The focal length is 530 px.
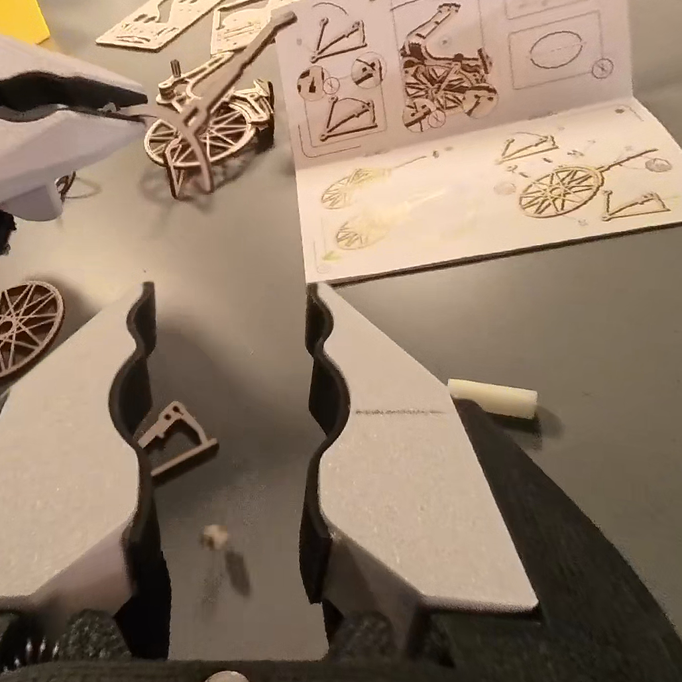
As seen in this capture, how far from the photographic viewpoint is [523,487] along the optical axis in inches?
3.32

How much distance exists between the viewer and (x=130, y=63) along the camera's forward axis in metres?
0.420

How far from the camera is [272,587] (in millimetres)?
168

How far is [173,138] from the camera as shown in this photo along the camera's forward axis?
30.7 cm

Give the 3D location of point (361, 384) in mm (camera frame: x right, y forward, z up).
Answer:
(2, 100, -8)

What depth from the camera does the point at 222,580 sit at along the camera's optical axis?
6.68 inches

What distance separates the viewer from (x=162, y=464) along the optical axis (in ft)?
0.630

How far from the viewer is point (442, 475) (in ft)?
0.275

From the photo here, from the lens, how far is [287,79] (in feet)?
0.942

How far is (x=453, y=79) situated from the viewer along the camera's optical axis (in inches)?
11.24

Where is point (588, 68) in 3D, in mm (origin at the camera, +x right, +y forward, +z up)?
(113, 286, 131)

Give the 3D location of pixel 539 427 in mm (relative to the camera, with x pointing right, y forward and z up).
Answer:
(61, 192, -28)
